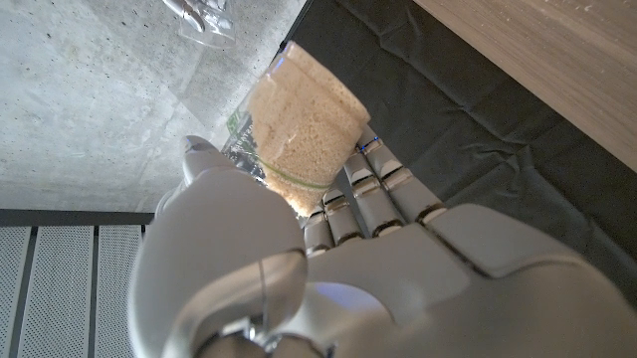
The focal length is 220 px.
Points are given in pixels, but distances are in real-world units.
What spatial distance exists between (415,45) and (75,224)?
159.6cm

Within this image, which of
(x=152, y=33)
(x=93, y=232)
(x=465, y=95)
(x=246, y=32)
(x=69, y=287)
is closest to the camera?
(x=465, y=95)

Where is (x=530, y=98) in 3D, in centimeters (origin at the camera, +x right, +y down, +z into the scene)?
(36.6, -13.3, 37.3)

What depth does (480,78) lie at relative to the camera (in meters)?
0.426

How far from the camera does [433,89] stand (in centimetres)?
47.9

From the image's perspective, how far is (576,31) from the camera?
226 millimetres

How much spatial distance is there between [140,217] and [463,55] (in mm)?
1643

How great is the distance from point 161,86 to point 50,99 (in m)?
0.328

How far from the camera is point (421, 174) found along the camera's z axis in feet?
1.533

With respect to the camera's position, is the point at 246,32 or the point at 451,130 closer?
the point at 451,130

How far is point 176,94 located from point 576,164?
1.167 meters

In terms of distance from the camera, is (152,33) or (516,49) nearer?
(516,49)

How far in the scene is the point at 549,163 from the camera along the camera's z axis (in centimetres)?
34.7

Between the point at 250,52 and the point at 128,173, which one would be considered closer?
the point at 250,52

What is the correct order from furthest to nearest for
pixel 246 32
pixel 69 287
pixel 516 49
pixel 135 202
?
pixel 135 202, pixel 69 287, pixel 246 32, pixel 516 49

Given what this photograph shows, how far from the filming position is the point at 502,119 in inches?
15.51

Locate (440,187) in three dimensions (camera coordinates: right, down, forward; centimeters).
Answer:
(25.2, 0.5, 44.1)

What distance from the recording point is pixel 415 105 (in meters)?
0.498

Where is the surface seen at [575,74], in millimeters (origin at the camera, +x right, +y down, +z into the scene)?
(314, -122, 266)

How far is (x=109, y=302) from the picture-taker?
1.018m

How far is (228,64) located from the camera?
0.913m

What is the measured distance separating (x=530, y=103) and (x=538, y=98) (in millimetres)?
11

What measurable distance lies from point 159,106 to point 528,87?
3.769 ft
